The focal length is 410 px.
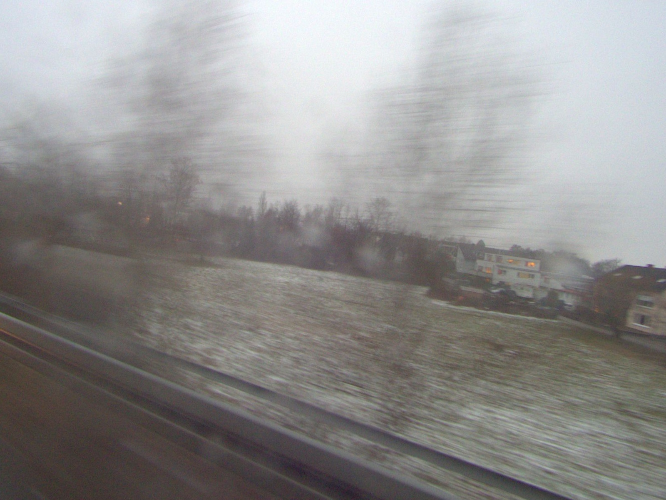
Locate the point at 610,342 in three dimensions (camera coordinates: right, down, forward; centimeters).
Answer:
(3434, 1105, 5175)

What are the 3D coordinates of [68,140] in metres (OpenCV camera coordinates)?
(-7.79, -3.11, 11.91)

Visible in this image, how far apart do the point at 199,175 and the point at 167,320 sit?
9.61 ft

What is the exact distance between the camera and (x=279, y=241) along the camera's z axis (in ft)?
32.1

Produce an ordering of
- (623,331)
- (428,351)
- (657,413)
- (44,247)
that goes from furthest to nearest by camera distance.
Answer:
(623,331)
(657,413)
(44,247)
(428,351)

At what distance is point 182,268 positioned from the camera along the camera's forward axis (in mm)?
8545

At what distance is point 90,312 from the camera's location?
11641 mm

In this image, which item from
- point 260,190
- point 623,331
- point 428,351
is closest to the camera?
point 260,190

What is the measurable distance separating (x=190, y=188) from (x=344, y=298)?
353 centimetres

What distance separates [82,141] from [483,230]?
35.7 ft

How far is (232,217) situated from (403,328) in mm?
4527

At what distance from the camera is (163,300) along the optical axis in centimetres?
849

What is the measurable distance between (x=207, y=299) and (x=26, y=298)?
6.12 meters

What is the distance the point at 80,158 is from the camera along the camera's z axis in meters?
11.3

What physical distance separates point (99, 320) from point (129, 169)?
211 inches

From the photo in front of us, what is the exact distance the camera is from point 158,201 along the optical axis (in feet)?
24.4

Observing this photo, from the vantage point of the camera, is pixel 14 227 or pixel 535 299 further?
pixel 14 227

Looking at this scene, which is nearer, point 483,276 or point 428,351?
point 428,351

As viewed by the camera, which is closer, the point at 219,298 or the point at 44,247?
the point at 219,298

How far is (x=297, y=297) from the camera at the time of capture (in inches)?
353

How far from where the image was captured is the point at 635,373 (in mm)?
36191

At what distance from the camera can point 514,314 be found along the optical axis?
8.56 meters

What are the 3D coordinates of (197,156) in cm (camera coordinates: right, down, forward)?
(-243, -161, 733)
